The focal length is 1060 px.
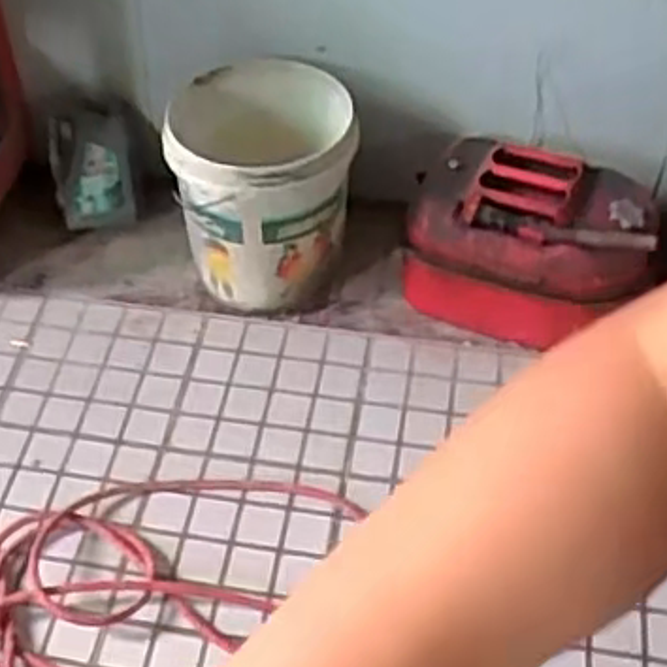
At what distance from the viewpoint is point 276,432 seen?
72.51 inches

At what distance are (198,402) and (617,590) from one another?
155.5cm

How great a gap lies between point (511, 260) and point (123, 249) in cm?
79.1

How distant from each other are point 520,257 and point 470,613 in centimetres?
152.6

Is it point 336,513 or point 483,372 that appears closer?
point 336,513

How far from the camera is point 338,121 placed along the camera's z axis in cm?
189.0

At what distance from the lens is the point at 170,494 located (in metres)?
1.736

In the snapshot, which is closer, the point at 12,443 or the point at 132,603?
the point at 132,603

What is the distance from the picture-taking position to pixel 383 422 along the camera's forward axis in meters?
1.869

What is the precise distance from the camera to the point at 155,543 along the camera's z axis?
167.4 cm

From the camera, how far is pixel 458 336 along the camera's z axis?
6.606ft

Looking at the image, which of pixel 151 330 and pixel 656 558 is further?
pixel 151 330

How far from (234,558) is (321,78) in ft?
2.710

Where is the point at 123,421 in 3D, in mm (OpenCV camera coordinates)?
(-370, 154, 1843)

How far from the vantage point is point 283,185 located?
1772 millimetres

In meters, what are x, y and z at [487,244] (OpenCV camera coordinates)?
(0.266, -0.156, 1.855)

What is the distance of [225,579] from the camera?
1.640 m

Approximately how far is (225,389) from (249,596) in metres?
0.424

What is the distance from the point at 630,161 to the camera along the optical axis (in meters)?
2.388

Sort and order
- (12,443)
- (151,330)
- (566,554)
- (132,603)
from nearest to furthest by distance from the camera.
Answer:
(566,554) → (132,603) → (12,443) → (151,330)

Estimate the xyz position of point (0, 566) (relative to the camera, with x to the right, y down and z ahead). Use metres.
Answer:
(-0.525, 0.367, 1.645)

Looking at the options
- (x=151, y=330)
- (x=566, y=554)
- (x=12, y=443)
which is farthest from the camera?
(x=151, y=330)

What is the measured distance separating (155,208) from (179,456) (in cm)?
73.4
